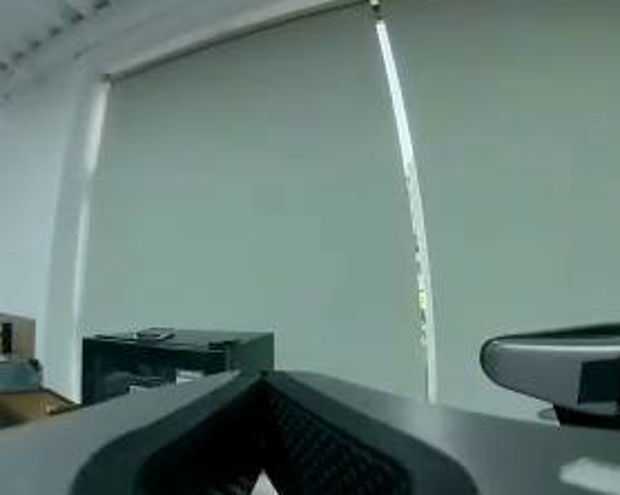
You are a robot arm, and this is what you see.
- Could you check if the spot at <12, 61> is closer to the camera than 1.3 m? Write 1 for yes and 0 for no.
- 0
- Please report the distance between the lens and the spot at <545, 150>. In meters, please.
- approximately 1.16 m
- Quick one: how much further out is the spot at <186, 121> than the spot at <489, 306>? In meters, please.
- approximately 0.39 m
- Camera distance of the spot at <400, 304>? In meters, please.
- approximately 1.23 m
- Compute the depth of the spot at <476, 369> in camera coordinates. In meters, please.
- approximately 1.14 m
